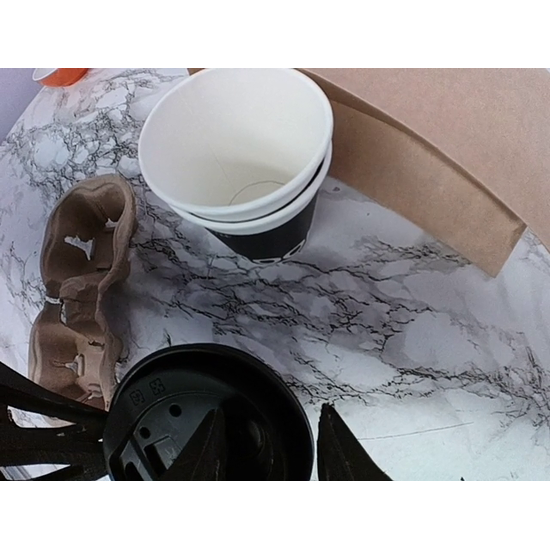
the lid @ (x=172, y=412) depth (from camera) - 0.094 meters.
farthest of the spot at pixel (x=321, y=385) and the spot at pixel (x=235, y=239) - The spot at pixel (x=321, y=385).
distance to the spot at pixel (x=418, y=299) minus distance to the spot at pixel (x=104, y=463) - 0.114 meters.
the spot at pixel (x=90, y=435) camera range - 0.110 meters.
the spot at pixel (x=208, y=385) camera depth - 0.093 meters.
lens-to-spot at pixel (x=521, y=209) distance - 0.129 meters.
